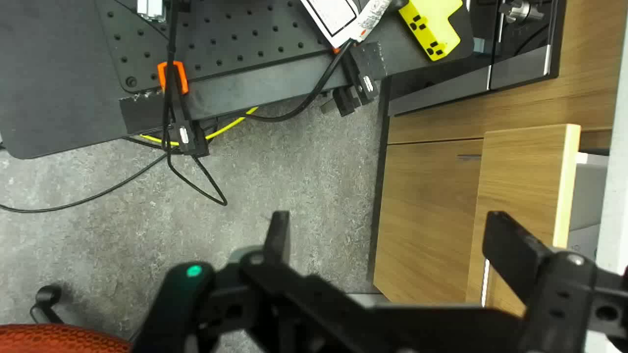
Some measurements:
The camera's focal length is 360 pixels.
Which is more close to camera, the handle at (484, 283) or the black robot table at (58, 88)?
the black robot table
depth from camera for the yellow power splitter at (431, 27)
I need it in metres.
0.456 m
am i right that the surface at (77, 181) is further from camera than the surface at (431, 245)
yes
Do you think the surface at (150, 269) or the surface at (328, 76) is closer to the camera?
the surface at (328, 76)
Can you measure the black robot table at (58, 88) to the handle at (484, 283) in metres?
0.616 m
